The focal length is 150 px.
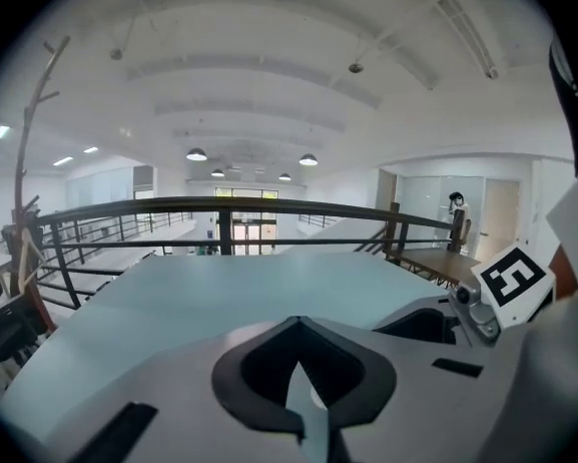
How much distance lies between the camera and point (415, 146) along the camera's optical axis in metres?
2.540

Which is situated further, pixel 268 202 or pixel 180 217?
pixel 180 217

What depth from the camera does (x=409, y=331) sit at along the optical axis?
0.133 m

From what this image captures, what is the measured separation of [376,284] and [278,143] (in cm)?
542.6

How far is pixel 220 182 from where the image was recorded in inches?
236.73

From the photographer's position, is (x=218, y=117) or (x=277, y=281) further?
(x=218, y=117)

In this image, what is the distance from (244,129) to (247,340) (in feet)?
17.324

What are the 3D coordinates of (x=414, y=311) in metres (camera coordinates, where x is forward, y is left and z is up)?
(0.136, -0.153, -0.096)

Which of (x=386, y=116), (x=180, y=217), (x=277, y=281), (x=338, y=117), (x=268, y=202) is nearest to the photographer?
(x=277, y=281)

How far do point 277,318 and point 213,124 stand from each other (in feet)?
17.220

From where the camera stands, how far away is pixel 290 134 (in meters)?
4.351

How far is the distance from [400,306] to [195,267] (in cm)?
71.9

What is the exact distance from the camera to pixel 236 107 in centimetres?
325.2

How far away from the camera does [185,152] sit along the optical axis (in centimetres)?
466.0

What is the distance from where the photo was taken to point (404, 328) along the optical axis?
0.135 m

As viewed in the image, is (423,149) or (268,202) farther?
(423,149)

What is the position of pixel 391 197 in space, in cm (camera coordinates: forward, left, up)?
(392.8, -302.4, 104.4)

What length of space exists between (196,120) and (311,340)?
17.555ft

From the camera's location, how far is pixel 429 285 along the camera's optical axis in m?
0.457

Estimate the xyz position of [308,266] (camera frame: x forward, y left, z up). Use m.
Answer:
(0.631, -0.081, -0.148)

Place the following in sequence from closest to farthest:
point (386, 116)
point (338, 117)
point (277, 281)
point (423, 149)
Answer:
point (277, 281) < point (423, 149) < point (386, 116) < point (338, 117)

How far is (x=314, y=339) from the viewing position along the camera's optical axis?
0.251ft

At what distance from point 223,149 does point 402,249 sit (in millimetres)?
5827
